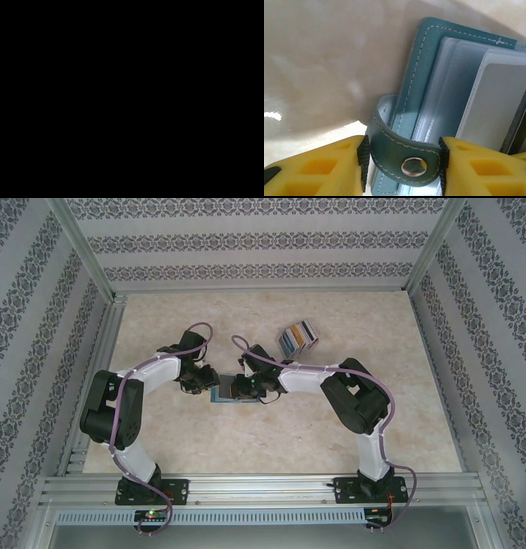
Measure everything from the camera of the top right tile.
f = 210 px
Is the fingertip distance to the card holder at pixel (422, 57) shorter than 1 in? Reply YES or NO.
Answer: NO
